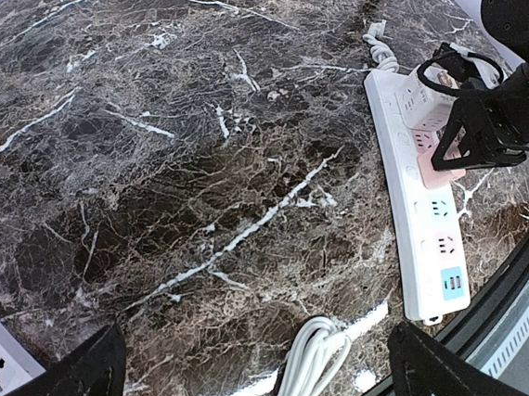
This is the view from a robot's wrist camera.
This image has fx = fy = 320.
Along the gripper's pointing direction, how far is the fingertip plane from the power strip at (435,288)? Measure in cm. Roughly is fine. Something like 14 cm.
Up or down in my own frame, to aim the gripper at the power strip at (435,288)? It's down.
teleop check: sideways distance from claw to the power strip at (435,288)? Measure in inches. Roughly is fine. Approximately 7 in to the right.
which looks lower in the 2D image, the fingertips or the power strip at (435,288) In the 2D image, the fingertips appear lower than the power strip at (435,288).
